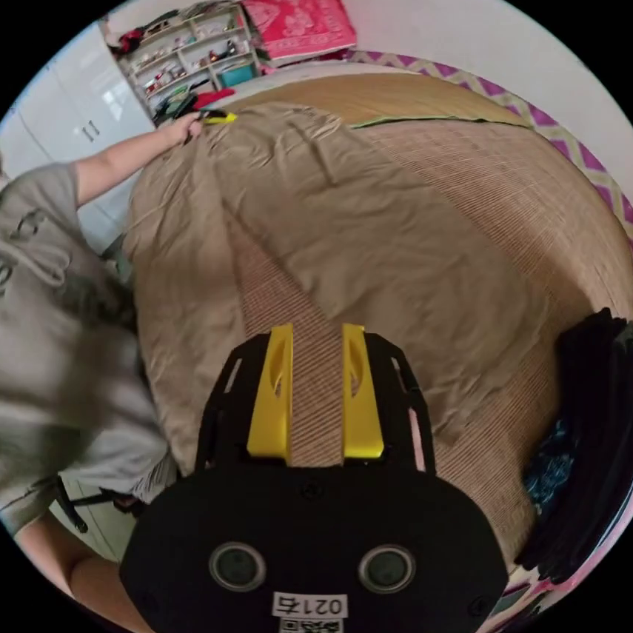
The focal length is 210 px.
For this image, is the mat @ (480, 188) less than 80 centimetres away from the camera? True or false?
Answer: True
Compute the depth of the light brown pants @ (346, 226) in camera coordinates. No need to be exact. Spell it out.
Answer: Forty-one centimetres
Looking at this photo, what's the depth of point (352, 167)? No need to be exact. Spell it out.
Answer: Forty-seven centimetres
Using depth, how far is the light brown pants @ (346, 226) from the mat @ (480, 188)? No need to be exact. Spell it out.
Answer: Forty-four centimetres
